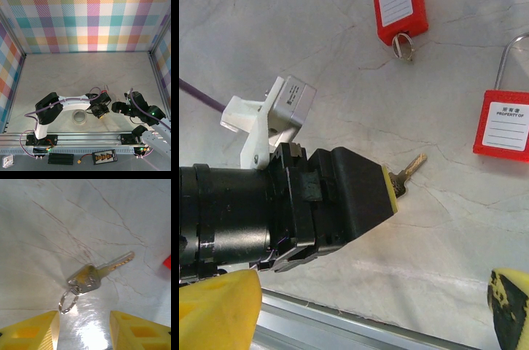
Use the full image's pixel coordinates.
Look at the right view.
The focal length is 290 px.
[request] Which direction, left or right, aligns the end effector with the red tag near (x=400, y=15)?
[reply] right
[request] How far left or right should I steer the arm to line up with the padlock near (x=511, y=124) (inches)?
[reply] right: 3.7
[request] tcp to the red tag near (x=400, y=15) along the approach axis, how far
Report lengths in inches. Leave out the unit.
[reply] 7.6
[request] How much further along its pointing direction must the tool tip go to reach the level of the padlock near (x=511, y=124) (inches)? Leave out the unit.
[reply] 4.7
